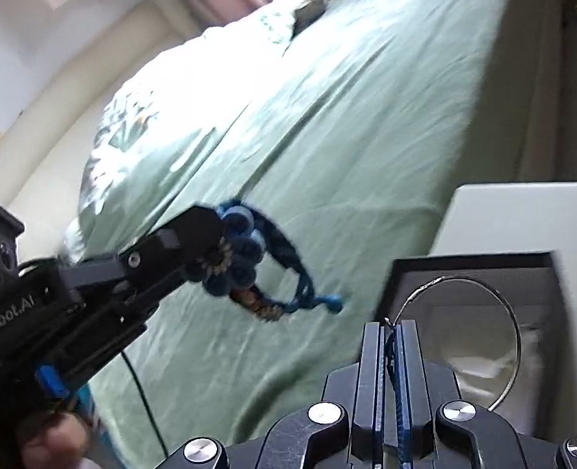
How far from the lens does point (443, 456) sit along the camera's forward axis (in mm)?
65

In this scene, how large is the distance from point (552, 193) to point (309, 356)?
22.8cm

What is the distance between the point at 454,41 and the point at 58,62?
209.2cm

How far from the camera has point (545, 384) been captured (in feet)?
0.456

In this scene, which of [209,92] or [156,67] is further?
[156,67]

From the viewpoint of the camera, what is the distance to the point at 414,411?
0.076 meters

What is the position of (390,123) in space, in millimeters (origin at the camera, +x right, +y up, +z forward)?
(124, 140, 480)

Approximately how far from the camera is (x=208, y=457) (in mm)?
68

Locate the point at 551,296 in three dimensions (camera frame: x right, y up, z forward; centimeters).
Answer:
(12.0, -3.0, 15.6)

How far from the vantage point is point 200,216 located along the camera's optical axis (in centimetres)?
15.9

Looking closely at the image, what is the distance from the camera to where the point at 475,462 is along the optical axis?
0.057 meters

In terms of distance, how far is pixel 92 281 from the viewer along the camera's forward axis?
127mm

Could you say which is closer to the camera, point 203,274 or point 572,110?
point 203,274

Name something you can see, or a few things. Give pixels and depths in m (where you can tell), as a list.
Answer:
- green bed (347, 77): 0.693 m
- thin silver hoop (460, 337)
- open black box (559, 304): 0.158 m

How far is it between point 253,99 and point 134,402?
0.861 metres

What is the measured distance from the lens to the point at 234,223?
164 mm

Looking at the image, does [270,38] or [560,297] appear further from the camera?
[270,38]

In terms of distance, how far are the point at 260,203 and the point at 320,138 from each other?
0.132m
